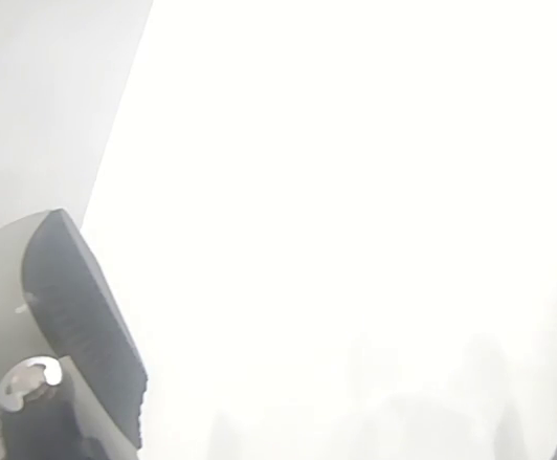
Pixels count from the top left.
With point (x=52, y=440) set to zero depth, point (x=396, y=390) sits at 131 millimeters.
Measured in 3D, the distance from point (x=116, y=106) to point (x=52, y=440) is 1610 millimeters.
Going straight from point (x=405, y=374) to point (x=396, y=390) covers 8 millimeters.
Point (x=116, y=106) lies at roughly 1567 millimeters from the camera.
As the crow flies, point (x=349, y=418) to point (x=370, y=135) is 159 millimeters.
